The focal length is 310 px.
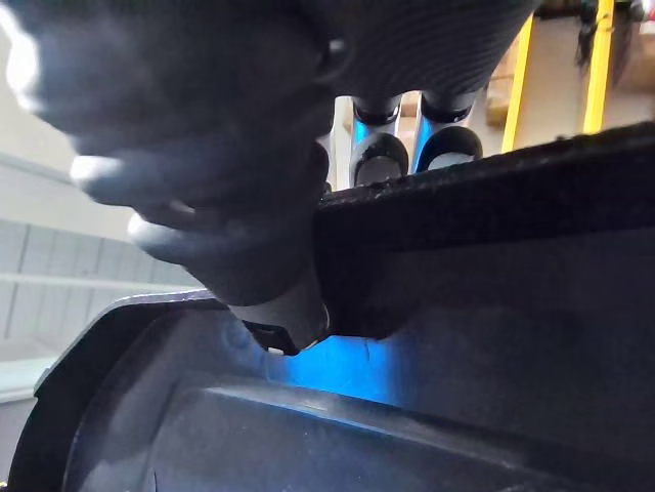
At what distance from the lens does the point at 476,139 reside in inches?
4.41

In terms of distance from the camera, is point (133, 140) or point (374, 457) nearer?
point (133, 140)

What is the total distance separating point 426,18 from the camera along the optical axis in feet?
0.18

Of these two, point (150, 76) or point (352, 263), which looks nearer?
point (150, 76)

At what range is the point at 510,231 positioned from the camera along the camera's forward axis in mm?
90

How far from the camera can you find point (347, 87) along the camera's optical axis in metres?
0.07

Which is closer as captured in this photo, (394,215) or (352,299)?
(394,215)

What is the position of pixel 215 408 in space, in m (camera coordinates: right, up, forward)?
(-0.052, -0.075, 0.153)

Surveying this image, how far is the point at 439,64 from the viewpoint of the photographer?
0.07m

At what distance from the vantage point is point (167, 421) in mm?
199

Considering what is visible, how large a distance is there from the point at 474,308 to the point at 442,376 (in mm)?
24

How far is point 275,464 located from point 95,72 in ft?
0.49

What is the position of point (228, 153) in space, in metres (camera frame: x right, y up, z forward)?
(-0.014, 0.016, 0.048)

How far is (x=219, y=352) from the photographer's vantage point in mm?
157

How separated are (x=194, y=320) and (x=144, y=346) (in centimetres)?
5.6

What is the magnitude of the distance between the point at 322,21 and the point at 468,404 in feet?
0.34

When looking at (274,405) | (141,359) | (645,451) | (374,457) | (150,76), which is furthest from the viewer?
(141,359)

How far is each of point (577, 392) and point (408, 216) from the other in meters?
0.07

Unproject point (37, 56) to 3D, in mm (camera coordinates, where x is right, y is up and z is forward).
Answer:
(-35, 25, 37)

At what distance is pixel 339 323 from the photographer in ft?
0.39

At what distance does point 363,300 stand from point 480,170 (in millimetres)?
58

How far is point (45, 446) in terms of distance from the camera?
0.701 feet

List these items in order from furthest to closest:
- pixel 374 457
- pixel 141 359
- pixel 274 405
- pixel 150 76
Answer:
pixel 141 359
pixel 274 405
pixel 374 457
pixel 150 76
